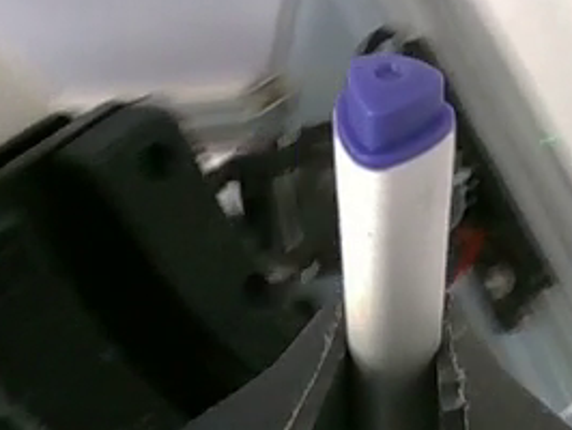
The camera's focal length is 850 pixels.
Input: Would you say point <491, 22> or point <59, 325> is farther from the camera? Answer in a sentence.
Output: That's point <491, 22>.
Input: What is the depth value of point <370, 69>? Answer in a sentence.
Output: That's 97 mm.
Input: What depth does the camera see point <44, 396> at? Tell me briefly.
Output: 152 mm or so.
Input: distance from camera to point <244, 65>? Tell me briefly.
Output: Roughly 854 mm from the viewpoint.
